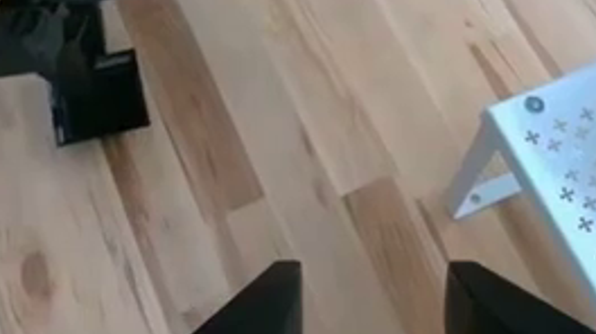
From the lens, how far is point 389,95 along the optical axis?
51.9cm

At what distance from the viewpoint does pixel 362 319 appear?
458mm

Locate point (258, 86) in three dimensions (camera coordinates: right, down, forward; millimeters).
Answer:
(-27, -57, 521)

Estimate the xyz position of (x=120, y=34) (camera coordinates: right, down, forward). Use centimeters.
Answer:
(-12.9, -9.7, 53.7)

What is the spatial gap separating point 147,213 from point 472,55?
0.257 metres

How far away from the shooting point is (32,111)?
1.681 feet

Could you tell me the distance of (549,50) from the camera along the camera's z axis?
534 mm

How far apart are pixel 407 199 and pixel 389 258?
0.140 feet

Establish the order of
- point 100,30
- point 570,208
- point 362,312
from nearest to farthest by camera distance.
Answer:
point 570,208 < point 362,312 < point 100,30

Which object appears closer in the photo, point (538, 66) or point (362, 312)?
point (362, 312)

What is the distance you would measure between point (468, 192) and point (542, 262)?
7.9cm

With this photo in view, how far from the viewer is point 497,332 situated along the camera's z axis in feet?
0.266

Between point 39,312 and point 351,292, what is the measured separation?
0.195 m

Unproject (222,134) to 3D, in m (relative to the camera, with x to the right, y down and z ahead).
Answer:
(-0.052, -0.023, 0.507)

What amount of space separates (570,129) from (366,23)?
0.221m

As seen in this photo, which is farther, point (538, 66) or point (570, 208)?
point (538, 66)

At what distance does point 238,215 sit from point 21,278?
14.2cm

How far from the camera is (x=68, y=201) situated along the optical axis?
1.597 ft

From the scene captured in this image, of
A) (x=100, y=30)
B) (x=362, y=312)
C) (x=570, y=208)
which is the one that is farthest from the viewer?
(x=100, y=30)

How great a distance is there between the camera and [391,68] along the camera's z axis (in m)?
0.528

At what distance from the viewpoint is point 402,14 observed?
1.790ft

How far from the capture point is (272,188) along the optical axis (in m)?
0.491
